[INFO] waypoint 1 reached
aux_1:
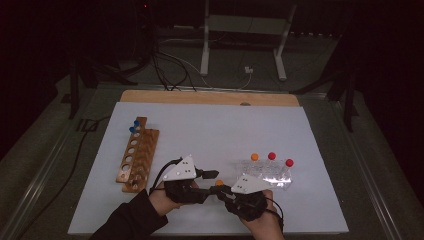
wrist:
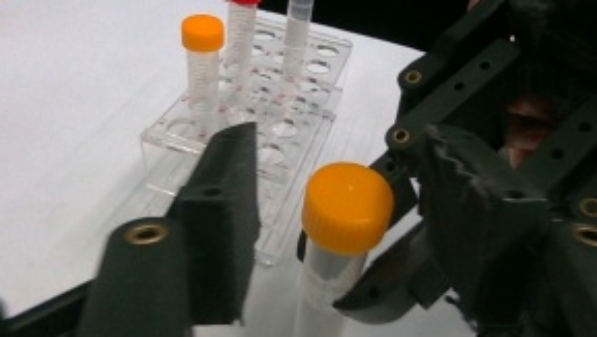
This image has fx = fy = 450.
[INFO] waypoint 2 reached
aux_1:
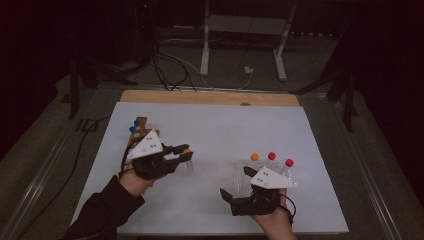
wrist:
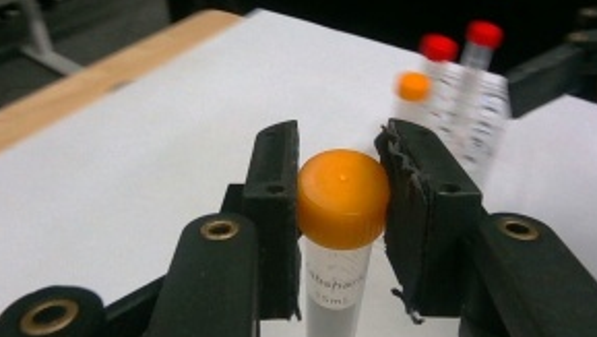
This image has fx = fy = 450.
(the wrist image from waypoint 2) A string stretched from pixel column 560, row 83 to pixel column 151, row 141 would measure 0.336 m.
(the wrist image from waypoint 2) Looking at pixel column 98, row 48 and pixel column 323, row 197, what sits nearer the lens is pixel column 323, row 197.
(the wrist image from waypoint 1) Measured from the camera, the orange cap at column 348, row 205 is 0.105 m away.
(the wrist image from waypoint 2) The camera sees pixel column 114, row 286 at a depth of 0.307 m.
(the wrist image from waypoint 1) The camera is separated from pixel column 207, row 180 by 0.081 m.
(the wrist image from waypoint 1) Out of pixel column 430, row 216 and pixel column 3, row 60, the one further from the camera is pixel column 3, row 60.
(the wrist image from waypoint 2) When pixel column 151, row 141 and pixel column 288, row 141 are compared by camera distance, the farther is pixel column 151, row 141.
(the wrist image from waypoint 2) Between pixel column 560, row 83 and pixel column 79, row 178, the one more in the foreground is pixel column 560, row 83.
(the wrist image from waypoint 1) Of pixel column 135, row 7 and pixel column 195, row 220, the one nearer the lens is pixel column 195, row 220.
